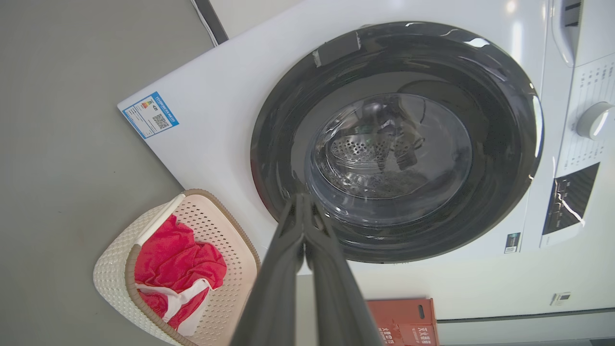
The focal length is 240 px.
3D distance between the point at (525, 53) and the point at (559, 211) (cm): 36.3
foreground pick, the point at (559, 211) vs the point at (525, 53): point at (525, 53)
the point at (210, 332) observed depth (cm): 50.0
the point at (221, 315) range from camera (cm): 52.9
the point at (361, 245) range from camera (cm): 57.8
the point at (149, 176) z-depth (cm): 56.8
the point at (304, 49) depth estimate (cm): 38.2
